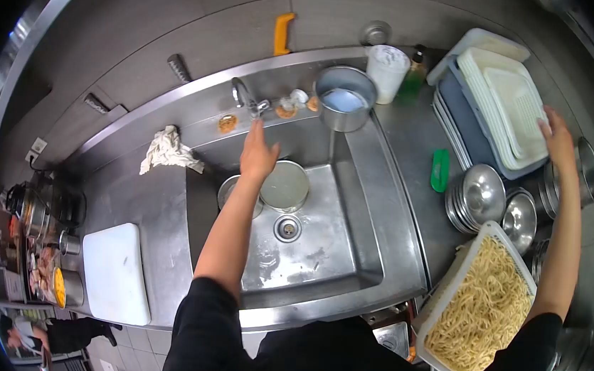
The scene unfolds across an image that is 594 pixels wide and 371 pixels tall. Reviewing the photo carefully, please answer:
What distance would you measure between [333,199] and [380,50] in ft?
2.08

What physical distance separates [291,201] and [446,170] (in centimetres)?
57.5

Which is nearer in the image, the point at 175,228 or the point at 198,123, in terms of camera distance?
the point at 175,228

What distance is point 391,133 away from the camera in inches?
23.72

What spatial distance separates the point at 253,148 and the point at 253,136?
39 mm

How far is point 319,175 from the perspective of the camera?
1021 mm

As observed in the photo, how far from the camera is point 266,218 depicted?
97.3 cm

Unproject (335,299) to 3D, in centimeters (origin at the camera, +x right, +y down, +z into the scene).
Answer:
(9.6, 28.4, 48.6)

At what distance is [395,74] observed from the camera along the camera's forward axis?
1.743ft

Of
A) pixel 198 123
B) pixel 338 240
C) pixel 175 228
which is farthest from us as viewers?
pixel 338 240

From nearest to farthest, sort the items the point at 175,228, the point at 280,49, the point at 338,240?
the point at 280,49 < the point at 175,228 < the point at 338,240

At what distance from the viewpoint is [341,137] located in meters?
0.73

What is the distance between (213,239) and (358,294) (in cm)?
37.6

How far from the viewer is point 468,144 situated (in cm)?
47.0

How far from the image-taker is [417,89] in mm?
585

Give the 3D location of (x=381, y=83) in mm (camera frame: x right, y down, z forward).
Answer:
(241, -300, 549)

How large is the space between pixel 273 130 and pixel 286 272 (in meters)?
0.59

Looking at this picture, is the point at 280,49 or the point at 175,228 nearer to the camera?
the point at 280,49

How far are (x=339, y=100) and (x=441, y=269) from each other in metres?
0.58

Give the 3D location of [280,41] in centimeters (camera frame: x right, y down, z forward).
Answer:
(-4.6, -39.1, 49.5)

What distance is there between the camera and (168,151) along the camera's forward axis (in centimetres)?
65.9

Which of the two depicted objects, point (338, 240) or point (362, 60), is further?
point (338, 240)

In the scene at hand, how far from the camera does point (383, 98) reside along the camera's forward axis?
0.57 m
